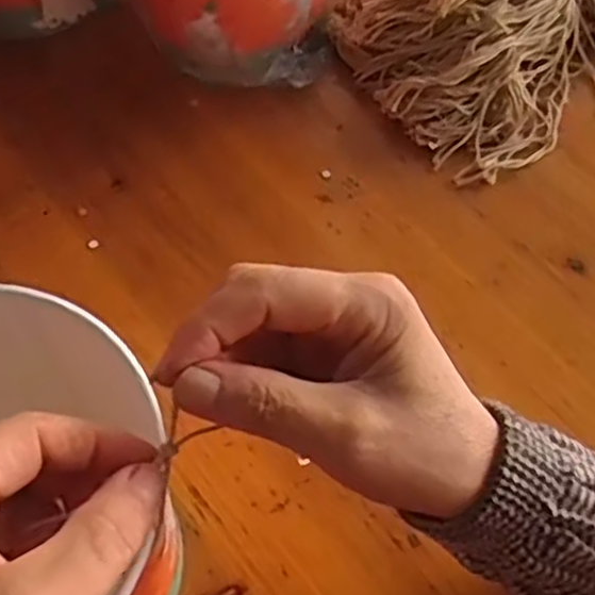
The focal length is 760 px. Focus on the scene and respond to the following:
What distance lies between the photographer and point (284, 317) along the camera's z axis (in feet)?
0.770

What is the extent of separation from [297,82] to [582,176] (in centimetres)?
20.4

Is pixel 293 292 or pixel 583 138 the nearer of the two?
pixel 293 292

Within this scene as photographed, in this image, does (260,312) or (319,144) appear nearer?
(260,312)

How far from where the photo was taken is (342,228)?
478mm

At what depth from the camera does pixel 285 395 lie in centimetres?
23.0

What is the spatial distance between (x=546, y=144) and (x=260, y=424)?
351 millimetres

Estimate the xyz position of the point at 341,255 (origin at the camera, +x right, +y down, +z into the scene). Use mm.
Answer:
(27, -26, 468)

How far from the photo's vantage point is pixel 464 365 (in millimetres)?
427

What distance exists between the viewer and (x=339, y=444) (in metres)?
0.228

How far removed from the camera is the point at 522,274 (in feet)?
1.484

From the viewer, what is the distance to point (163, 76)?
54.2 cm

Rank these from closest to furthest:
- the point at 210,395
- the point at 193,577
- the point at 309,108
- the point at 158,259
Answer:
the point at 210,395
the point at 193,577
the point at 158,259
the point at 309,108

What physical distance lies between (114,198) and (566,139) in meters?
0.301

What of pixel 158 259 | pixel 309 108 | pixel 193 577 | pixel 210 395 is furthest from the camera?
pixel 309 108

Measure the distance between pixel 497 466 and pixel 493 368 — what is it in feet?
0.597

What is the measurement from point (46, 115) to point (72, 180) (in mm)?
58

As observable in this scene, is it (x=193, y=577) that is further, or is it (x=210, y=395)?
(x=193, y=577)

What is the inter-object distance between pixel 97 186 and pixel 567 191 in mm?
305

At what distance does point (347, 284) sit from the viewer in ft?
0.785

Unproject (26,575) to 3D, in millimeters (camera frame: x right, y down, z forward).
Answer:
(-68, 70, 199)

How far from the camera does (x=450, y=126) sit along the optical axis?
19.53 inches

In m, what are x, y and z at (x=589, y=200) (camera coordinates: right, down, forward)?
(0.188, -0.062, 0.475)
